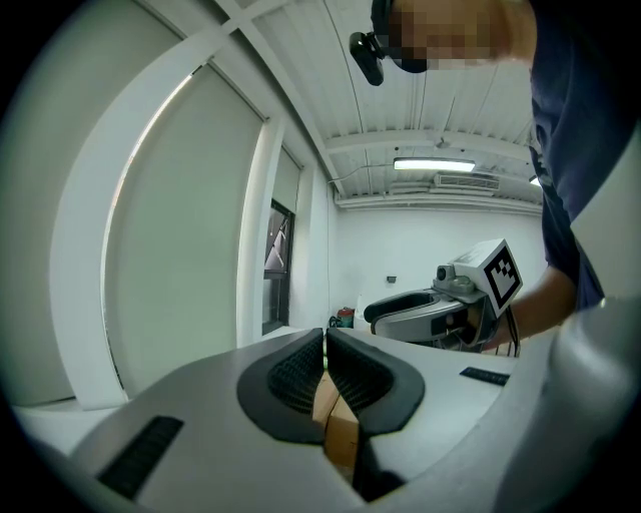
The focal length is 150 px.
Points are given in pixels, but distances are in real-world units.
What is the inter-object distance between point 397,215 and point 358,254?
1.113 meters

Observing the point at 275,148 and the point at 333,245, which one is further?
the point at 333,245

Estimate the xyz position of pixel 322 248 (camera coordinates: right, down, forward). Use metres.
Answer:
(0.011, -0.106, 2.131)

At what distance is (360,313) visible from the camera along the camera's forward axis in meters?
2.456

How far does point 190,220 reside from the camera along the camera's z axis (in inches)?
26.14

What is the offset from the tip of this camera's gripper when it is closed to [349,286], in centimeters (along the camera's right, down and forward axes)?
(52.8, 51.8, 274.7)

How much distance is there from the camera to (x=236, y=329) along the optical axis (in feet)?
3.075

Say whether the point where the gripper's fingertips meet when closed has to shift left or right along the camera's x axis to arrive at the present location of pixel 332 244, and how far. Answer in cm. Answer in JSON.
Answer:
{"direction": "right", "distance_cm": 17.5}

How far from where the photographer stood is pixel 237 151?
0.902 m

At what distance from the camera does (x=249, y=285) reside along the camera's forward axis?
948mm

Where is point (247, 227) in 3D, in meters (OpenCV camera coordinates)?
(-0.516, -0.201, 0.994)

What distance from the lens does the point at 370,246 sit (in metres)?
2.841

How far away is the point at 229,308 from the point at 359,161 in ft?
8.166

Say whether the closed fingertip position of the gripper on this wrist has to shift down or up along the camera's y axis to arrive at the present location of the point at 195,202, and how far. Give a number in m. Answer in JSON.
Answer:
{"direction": "up", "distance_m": 0.355}

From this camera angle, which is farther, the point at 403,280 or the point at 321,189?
the point at 403,280

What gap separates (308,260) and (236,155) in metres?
1.233

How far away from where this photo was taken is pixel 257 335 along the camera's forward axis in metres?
0.951

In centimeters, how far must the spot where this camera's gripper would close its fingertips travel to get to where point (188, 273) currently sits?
91.5

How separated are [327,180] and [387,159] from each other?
3.282ft

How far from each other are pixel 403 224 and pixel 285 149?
7.924ft

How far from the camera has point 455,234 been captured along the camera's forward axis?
7.828 feet

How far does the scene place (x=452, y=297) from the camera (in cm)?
14.0

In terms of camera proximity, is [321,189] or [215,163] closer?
[215,163]

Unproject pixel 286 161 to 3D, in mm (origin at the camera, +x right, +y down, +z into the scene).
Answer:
(-397, -1099, 1565)

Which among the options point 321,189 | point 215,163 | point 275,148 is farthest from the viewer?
point 321,189

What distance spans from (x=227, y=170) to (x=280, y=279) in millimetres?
1258

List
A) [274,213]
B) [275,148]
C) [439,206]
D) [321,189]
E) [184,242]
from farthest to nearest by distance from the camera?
[439,206] > [321,189] > [274,213] > [275,148] > [184,242]
